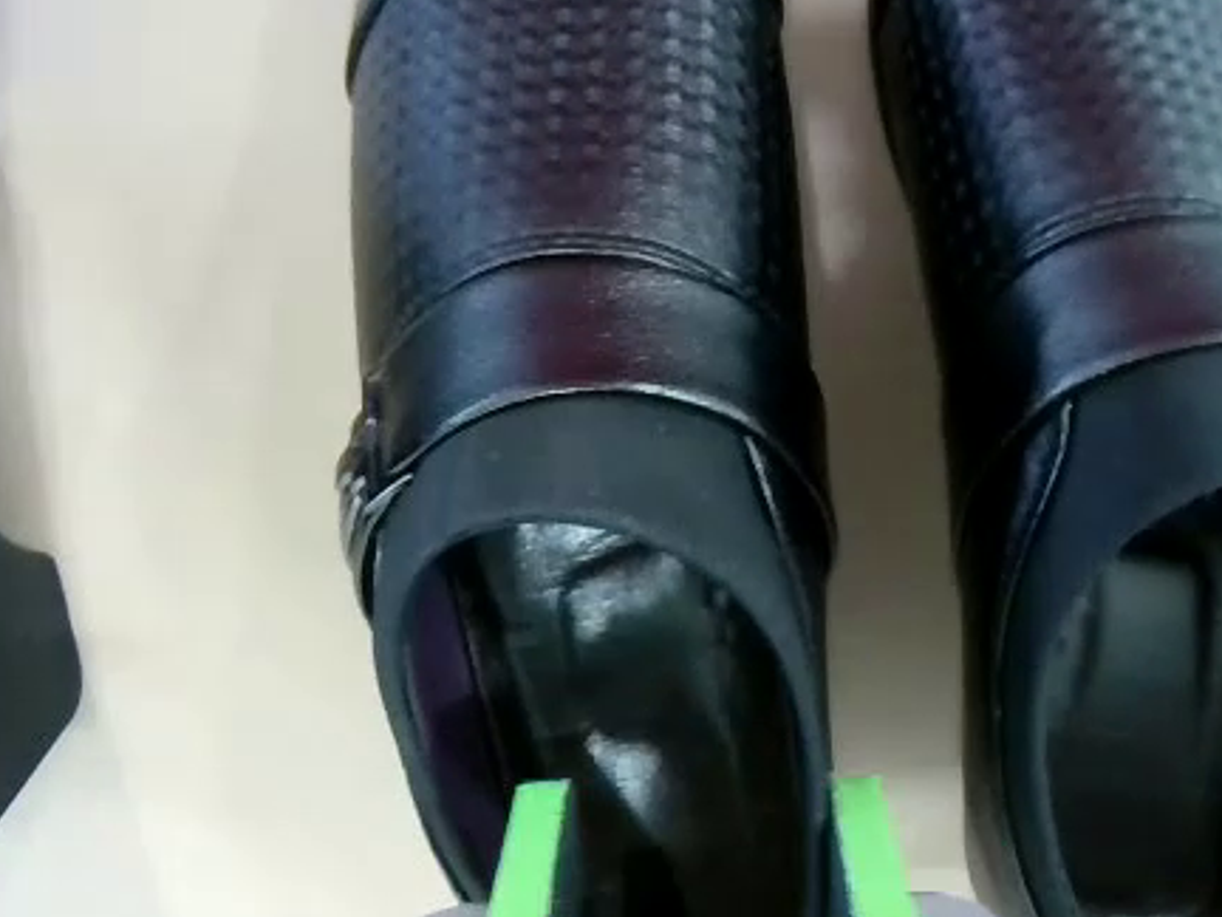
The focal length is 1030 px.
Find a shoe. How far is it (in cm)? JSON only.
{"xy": [586, 502], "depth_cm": 12.7}
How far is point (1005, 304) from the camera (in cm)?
14.0
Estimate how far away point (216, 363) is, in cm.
22.1
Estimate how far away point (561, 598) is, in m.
0.142
